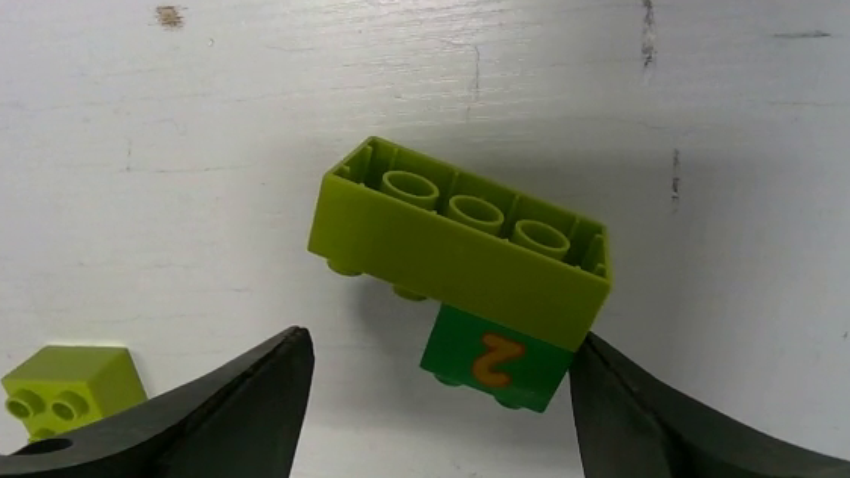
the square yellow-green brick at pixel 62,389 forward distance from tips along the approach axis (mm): 5
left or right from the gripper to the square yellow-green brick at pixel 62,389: left
